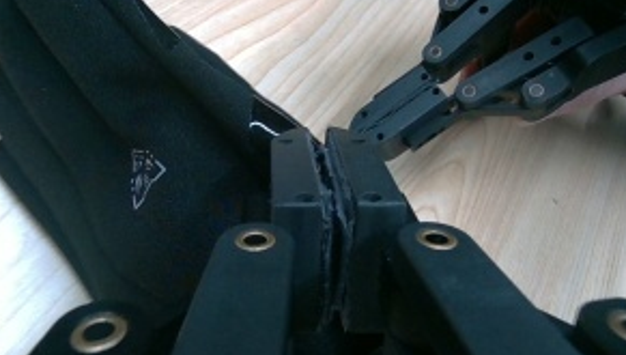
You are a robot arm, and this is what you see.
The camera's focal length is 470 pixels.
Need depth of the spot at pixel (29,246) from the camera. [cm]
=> 14.6 centimetres
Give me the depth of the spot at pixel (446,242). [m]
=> 0.077 metres
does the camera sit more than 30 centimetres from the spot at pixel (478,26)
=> nope
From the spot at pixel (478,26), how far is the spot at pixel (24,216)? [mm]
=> 178 millimetres
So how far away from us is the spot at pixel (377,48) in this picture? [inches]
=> 10.5 inches
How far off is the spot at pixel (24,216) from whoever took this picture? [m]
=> 0.151 metres
